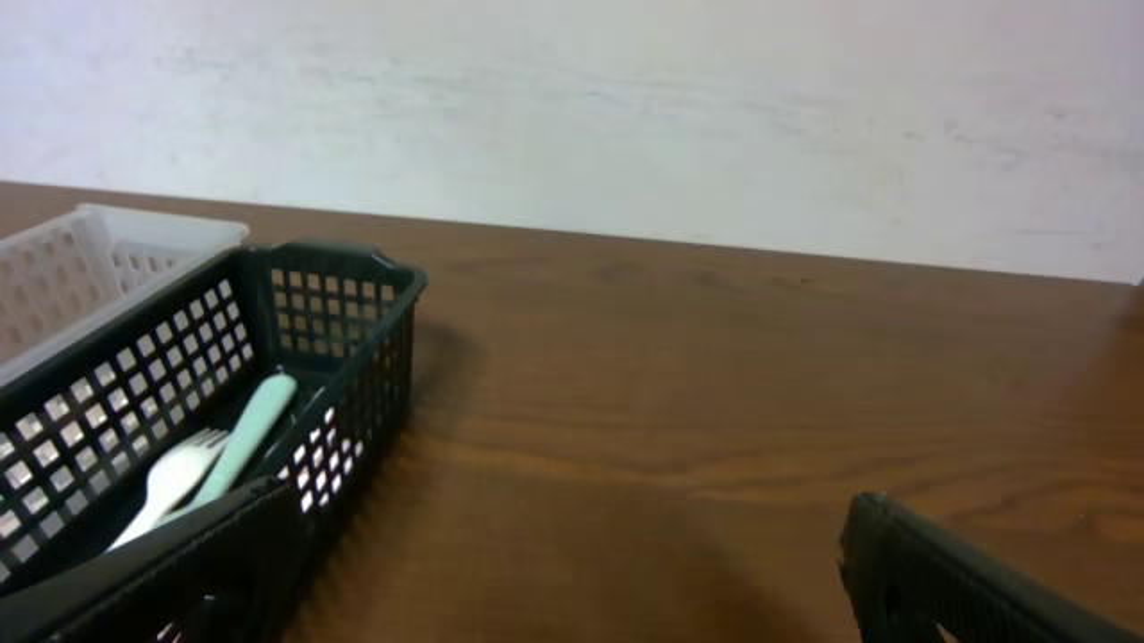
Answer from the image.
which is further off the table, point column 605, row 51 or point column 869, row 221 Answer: It's point column 605, row 51.
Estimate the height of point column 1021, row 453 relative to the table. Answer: Its height is 0.0 in.
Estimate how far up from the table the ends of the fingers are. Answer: The tips are 6.6 in up.
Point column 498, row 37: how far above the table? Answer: Its height is 7.3 in.
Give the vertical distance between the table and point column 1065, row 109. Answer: It's 6.5 in up.
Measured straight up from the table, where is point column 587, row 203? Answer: Its height is 1.5 in.
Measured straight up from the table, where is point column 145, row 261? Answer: It's 2.5 in up.
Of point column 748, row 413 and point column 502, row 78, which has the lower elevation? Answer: It's point column 748, row 413.
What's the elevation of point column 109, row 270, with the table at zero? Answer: It's 2.2 in up.
